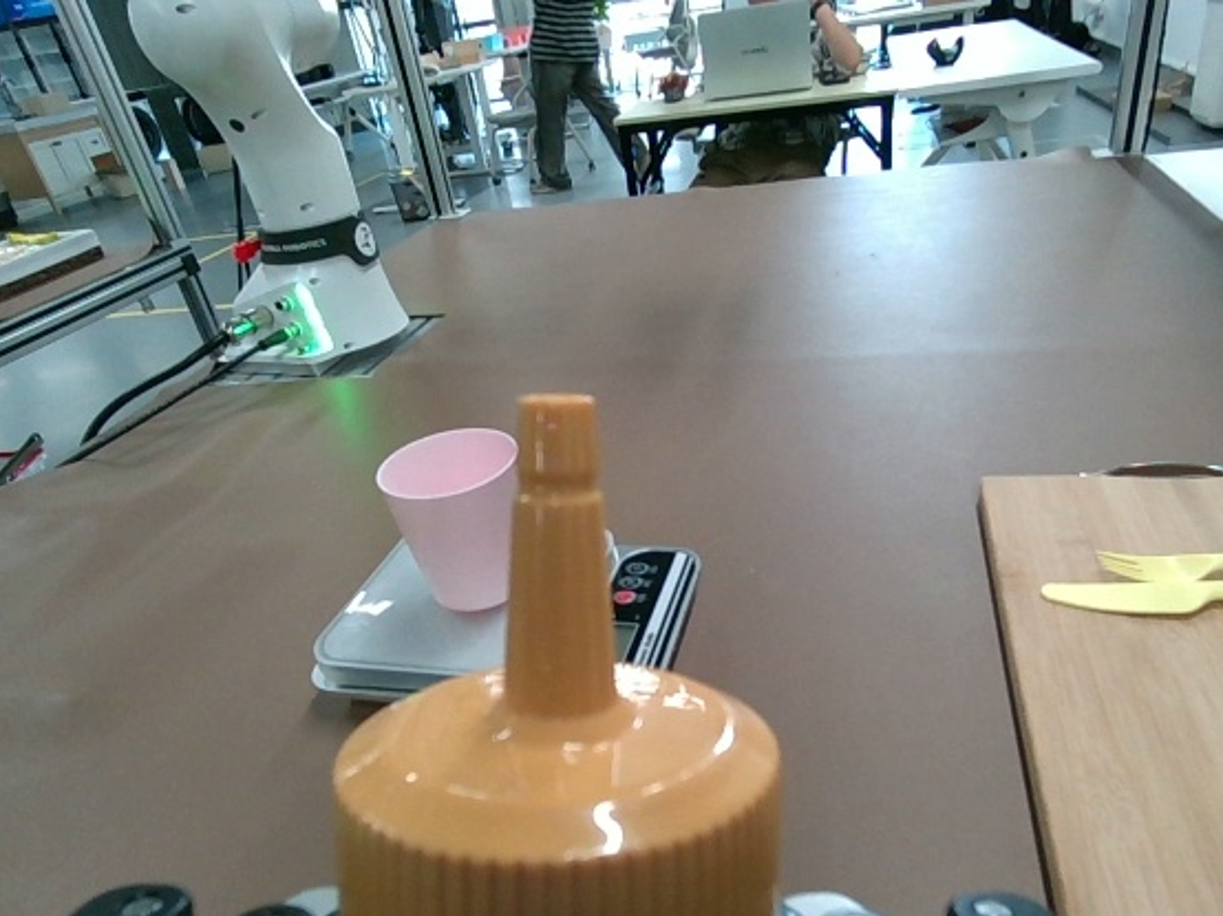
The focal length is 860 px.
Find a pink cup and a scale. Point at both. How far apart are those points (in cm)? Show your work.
Pink cup: at (460, 546), depth ~ 44.9 cm
Scale: at (391, 641), depth ~ 47.5 cm
Gap in the image plane ~ 6.9 cm
Depth gap = 47.5 - 44.9 = 2.6 cm
Distance = sqrt(gap in the image plane**2 + depth gap**2) = sqrt(6.9**2 + 2.6**2) = 7.4 cm
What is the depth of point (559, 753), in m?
0.091
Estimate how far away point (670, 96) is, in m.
2.725
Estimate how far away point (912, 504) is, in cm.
58.6
